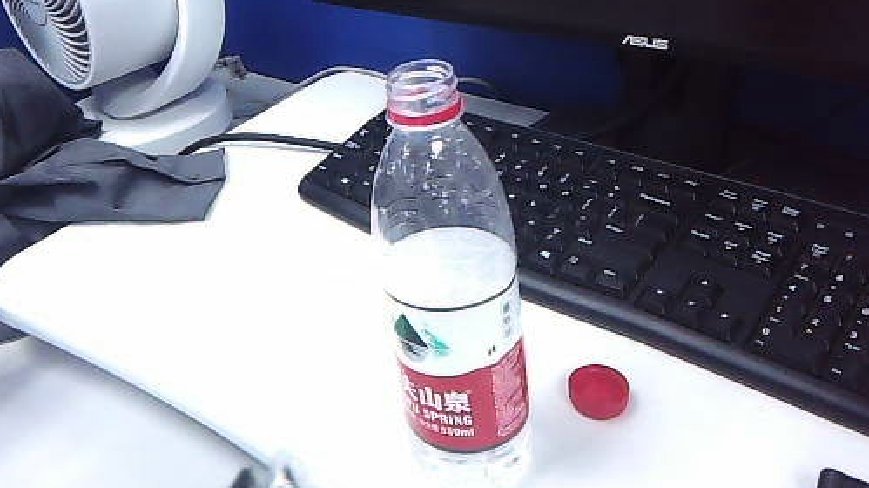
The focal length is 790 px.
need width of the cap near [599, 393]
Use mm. I'd put it at 32mm.
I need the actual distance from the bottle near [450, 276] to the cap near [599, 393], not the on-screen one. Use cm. I'd say 16.4cm.
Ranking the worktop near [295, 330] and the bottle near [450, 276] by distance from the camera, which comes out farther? The worktop is deeper.
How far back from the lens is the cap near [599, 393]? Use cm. Around 44.1cm.
